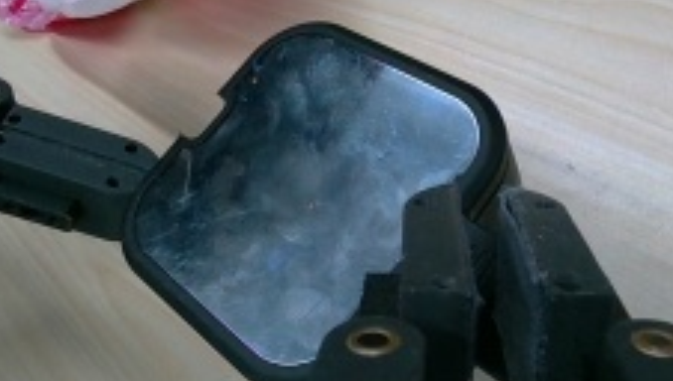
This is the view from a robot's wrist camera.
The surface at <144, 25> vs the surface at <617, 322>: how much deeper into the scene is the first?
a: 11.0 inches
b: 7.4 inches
a: 11.0 inches

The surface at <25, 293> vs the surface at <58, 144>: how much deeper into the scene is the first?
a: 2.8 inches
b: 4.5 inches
b: 4.5 inches

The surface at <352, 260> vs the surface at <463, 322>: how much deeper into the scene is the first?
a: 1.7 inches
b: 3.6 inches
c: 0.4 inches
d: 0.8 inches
a: 1.7 inches

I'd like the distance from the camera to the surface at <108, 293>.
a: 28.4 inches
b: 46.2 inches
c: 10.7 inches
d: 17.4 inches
c: 10.7 inches

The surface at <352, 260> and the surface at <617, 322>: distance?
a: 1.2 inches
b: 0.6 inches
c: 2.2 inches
c: 2.2 inches

